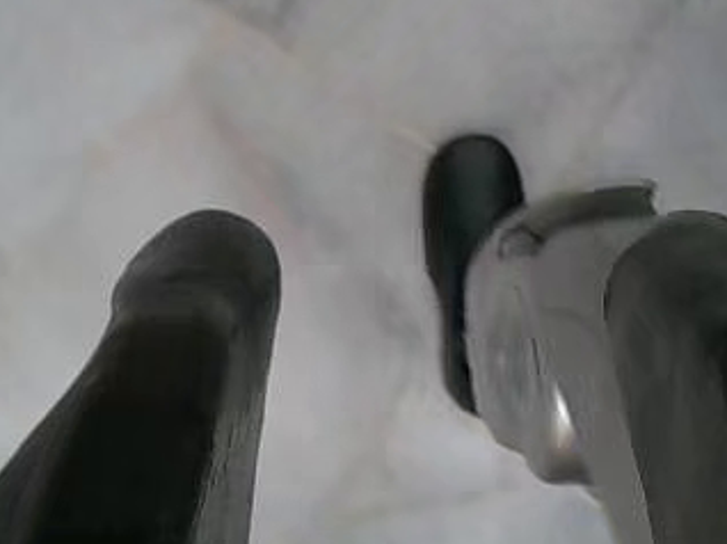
Q1. I want to know how far pixel (133,12) is from the camera. Measure in centimeters.
A1. 58.7

Q2. Estimate the camera's range to pixel (627,328). Measure in centimeters.
A2. 10.5

Q3. How far back from the lens is pixel (97,10)? Measure in centimeters.
A3. 58.7

Q4. At what distance from the camera does pixel (325,168) appear? Measure in centimeters.
A4. 60.5

Q5. So how far away from us is pixel (277,97) in this picture? Measure in centimeters.
A5. 59.5

Q6. Looking at this photo, is pixel (652,245) farther from the camera than pixel (350,83)?
A6. no

Q7. How far is pixel (652,245) located from pixel (97,10)? Measure in centimeters.
A7. 55.4

